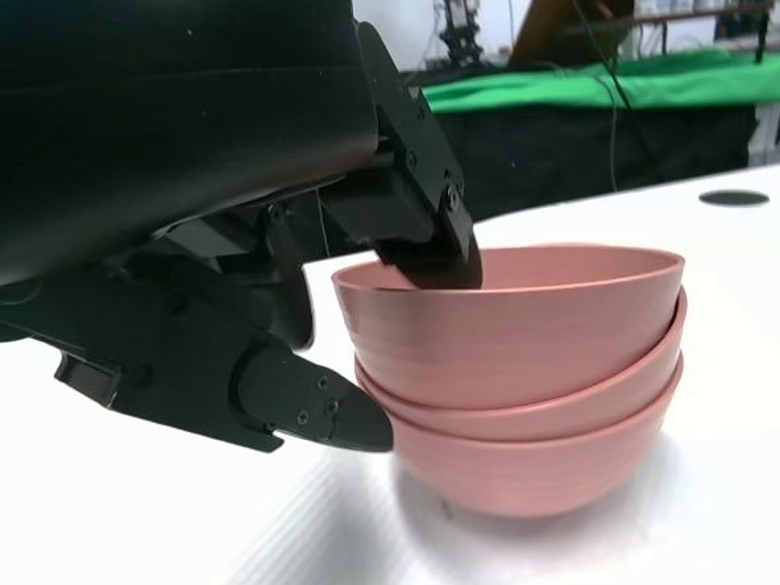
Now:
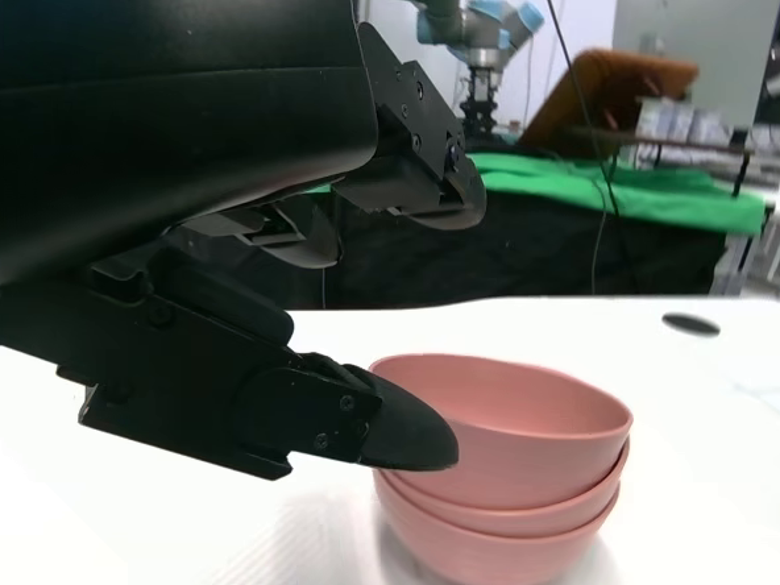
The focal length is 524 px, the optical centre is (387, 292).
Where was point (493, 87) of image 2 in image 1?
[472, 11]
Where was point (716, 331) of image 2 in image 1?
[764, 199]
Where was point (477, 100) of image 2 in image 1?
[457, 26]
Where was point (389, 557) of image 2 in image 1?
[412, 505]
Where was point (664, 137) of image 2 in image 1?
[667, 11]
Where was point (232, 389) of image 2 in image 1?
on the gripper
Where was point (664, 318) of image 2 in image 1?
[702, 198]
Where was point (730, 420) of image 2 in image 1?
out of view
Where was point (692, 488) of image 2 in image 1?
[773, 360]
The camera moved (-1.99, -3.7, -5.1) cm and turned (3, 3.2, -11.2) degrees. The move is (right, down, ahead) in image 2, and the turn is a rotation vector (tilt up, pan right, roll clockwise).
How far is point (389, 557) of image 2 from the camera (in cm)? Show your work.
Same point in image 1: (412, 505)
Lens distortion: small
Without the rotation = (412, 505) rotated by (-3, -3.2, 11.2) degrees = (338, 536)
Parallax in x = 338 - 389 = -51 px
Pixels from centre = 338 - 387 = -49 px
Depth = (focal length × move right - pixels from centre × move ahead) / parallax = (524 × (-1.99) - (-49) × (-5.1)) / (-51) = (-1042.76 - 249.9) / (-51) = -1292.66 / (-51) = 25.3 cm
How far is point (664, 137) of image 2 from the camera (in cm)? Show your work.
Same point in image 1: (667, 11)
Lens distortion: small
Without the rotation = (667, 11) rotated by (-3, -3.2, 11.2) degrees = (668, 106)
Parallax in y = 106 - 137 = -31 px
Pixels from centre = 106 - 292 = -186 px
Depth = (focal length × move down - pixels from centre × move ahead) / parallax = (524 × (-3.7) - (-186) × (-5.1)) / (-31) = (-1938.8 - 948.6) / (-31) = -2887.4 / (-31) = 93.1 cm
